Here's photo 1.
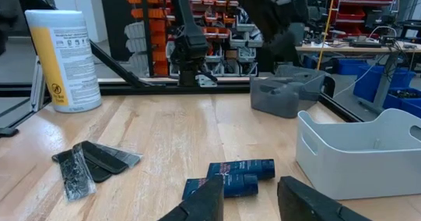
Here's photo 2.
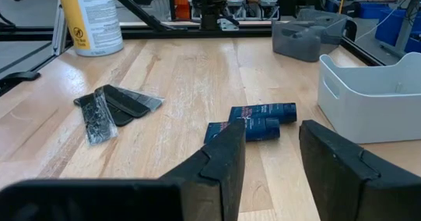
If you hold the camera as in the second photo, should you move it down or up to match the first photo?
Up
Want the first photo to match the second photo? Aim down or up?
Down
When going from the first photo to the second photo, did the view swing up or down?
Down
